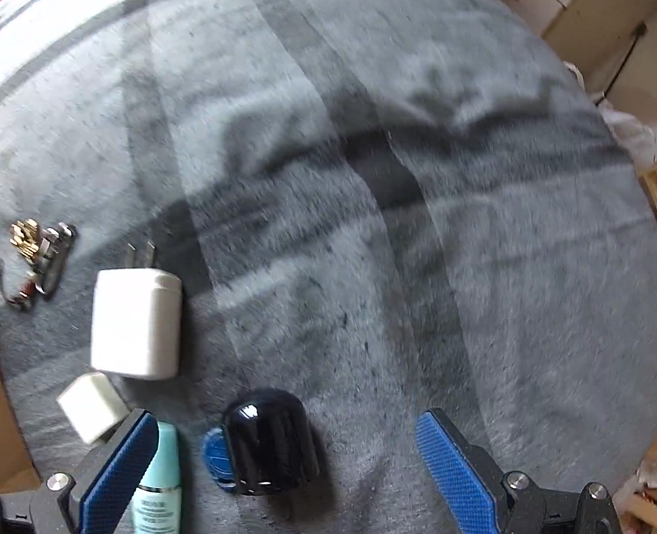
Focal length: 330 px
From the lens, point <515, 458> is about 13.8 cm away.
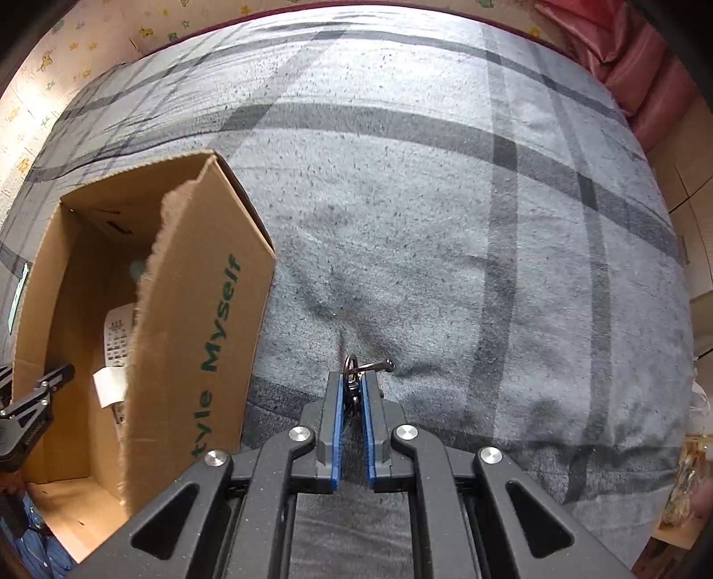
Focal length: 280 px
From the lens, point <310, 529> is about 15.3 cm away.
